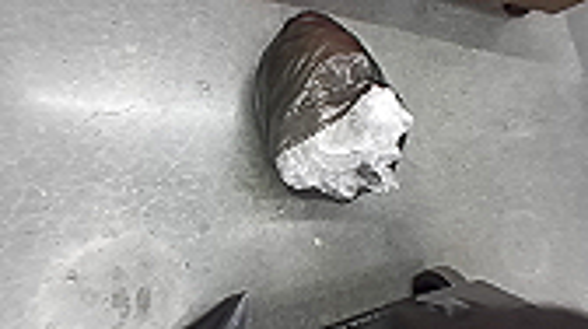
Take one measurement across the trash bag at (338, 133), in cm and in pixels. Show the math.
True size ≈ 37.0 cm
Edges: (275, 39), (376, 190)
Size in pixels = √((376 − 275)² + (190 − 39)²) = 182 px
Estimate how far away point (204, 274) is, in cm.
64.9
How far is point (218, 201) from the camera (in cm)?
68.2
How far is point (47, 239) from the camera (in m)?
0.56
